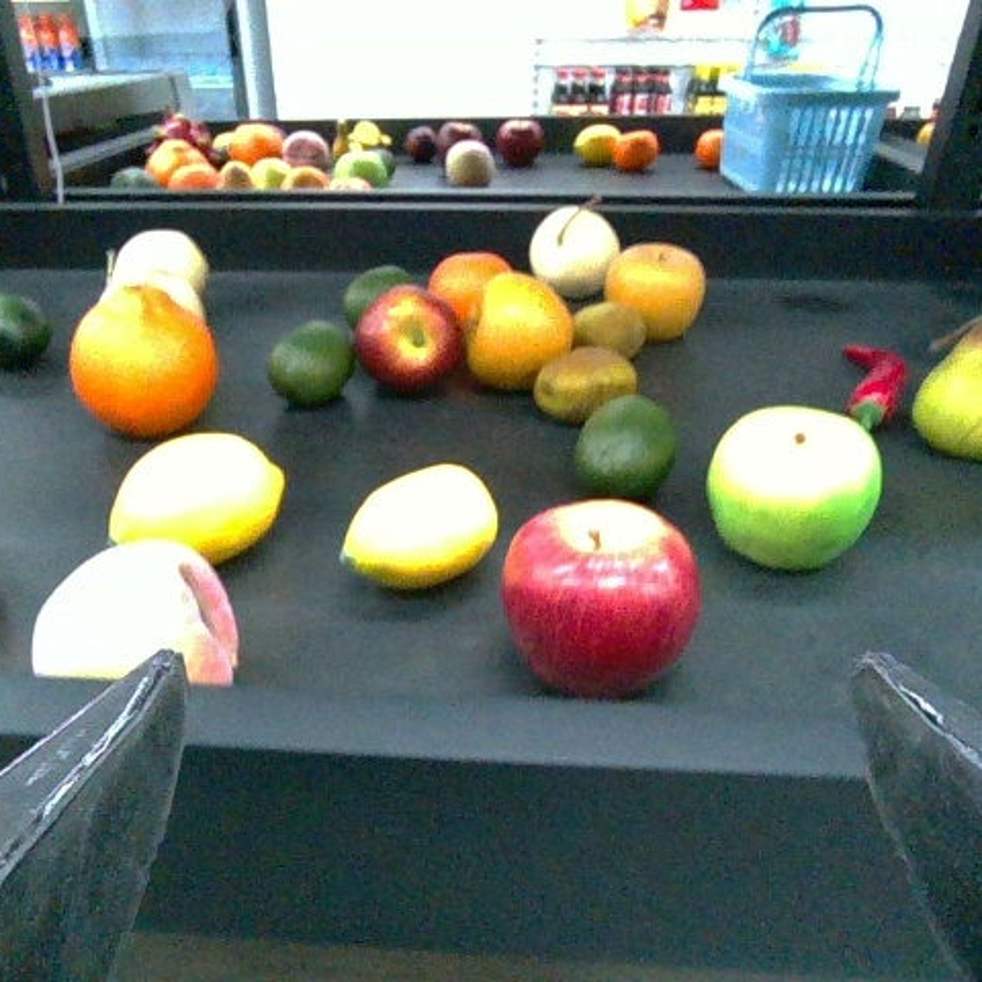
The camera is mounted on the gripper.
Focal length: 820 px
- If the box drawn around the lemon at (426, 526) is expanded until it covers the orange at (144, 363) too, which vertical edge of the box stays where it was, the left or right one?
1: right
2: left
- 1
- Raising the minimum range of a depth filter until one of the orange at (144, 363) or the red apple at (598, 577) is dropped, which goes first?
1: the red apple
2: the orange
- 1
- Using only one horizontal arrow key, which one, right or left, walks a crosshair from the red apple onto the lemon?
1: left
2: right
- 1
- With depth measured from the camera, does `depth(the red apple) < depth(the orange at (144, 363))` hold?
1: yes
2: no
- 1
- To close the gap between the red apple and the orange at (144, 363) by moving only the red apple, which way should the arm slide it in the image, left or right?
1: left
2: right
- 1
